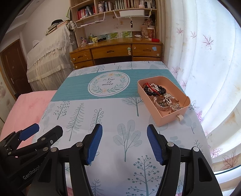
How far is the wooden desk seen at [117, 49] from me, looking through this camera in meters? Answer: 0.941 metres
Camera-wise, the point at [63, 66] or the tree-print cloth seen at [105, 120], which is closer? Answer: the tree-print cloth seen at [105, 120]
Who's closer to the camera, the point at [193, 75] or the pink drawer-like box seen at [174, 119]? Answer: the pink drawer-like box seen at [174, 119]
